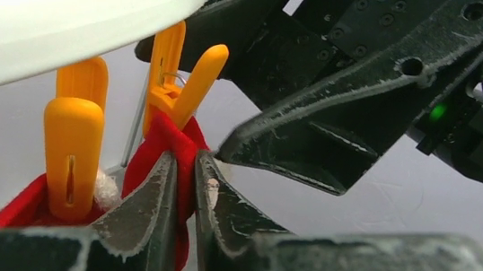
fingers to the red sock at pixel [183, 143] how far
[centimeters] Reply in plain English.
The gap from the gripper tips to the red sock at pixel [183, 143] is around 1.2 cm.

